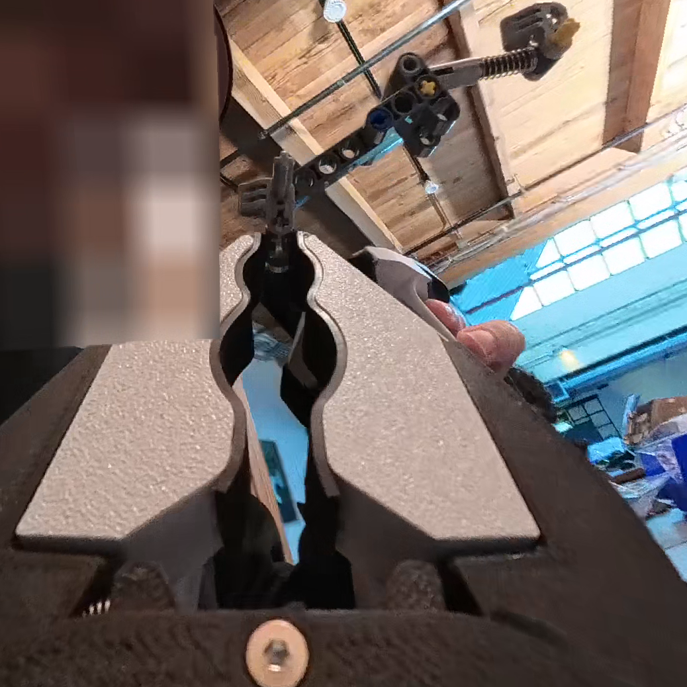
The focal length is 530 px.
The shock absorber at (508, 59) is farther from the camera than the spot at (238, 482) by eight centimetres.
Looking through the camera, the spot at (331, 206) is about four hundred fifty-seven centimetres away.
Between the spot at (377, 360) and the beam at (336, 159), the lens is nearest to the spot at (377, 360).
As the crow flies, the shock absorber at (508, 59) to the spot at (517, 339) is thirteen centimetres.
